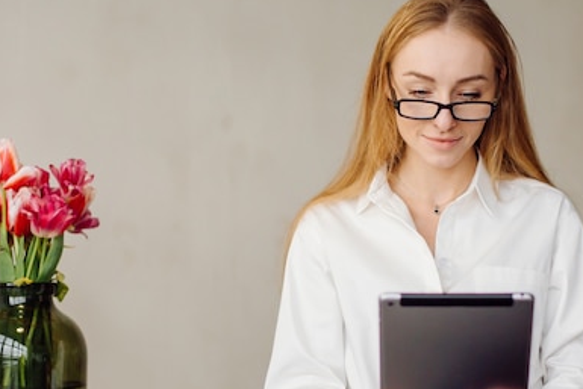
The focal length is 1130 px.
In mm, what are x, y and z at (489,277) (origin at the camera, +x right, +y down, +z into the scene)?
(351, 147, 1996)

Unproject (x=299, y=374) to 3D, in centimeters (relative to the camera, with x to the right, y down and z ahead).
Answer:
(1, 32, 201)

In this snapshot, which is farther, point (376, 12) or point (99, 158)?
point (376, 12)

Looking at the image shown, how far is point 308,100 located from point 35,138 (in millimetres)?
771

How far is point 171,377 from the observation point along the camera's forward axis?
273cm

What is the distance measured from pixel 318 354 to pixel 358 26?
4.31 ft

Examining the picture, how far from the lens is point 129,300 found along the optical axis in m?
2.67

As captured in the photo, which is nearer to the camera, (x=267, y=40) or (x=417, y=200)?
(x=417, y=200)

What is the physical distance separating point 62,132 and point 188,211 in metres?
0.37

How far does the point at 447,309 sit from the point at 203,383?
1257mm

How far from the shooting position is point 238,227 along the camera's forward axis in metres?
2.84

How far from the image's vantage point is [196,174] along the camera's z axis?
9.11ft

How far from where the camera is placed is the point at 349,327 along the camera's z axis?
202 cm

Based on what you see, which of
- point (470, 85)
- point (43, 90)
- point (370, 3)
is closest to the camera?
point (470, 85)

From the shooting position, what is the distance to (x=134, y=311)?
8.78ft

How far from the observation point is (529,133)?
2.13 m

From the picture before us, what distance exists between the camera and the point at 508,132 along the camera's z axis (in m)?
2.09

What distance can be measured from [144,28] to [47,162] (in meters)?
0.41

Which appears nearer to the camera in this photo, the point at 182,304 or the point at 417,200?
the point at 417,200

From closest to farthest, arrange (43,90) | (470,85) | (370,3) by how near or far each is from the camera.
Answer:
1. (470,85)
2. (43,90)
3. (370,3)

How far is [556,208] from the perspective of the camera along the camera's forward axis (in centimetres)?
207

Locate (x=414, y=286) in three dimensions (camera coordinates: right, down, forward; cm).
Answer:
(22, 16, 200)

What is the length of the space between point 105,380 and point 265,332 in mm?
449
